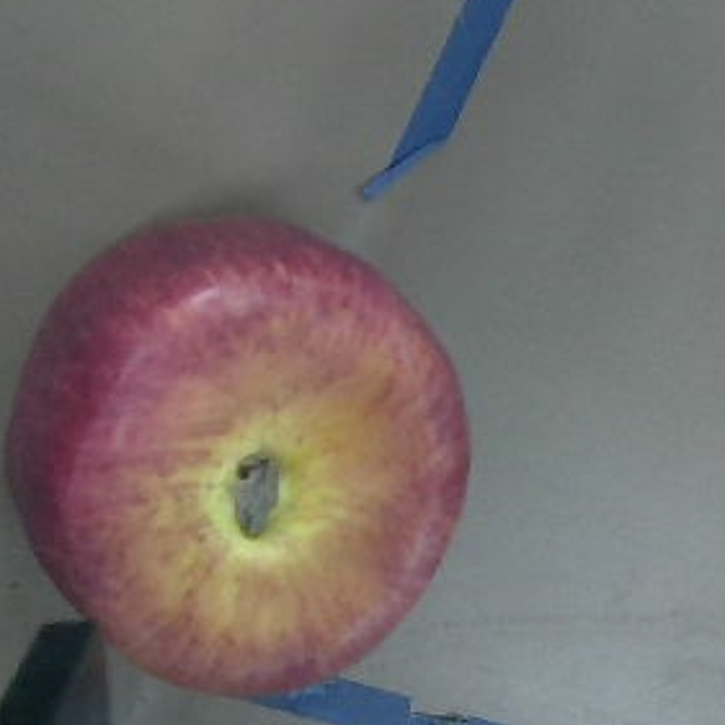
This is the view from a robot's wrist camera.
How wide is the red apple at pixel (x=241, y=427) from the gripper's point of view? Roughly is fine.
9 centimetres

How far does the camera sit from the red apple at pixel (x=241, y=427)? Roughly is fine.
21 centimetres

